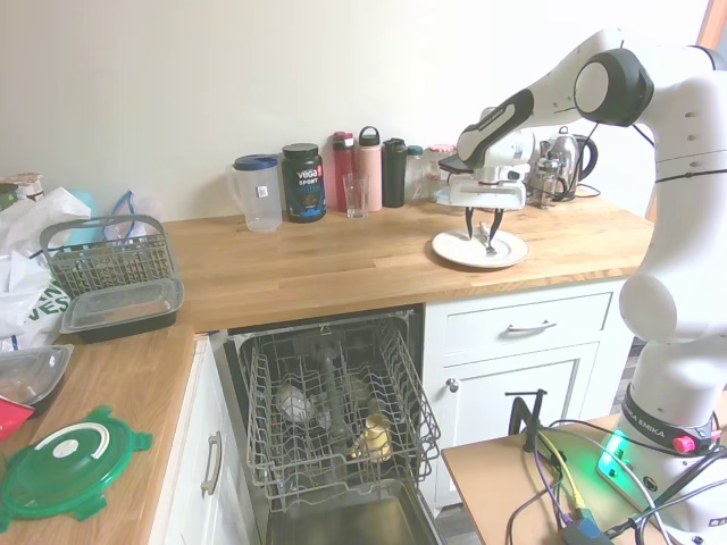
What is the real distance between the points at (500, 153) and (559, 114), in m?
0.19
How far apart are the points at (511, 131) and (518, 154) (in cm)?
13.3
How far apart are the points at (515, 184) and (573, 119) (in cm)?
31.6
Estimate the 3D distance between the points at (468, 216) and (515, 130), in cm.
35.1
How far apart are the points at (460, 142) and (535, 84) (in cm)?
21.8
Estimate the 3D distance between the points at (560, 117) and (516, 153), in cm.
18.9
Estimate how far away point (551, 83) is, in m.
0.81
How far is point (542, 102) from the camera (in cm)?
83.6
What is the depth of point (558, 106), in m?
0.82
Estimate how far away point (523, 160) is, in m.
1.04
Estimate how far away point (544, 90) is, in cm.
83.0
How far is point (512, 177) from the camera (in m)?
1.14
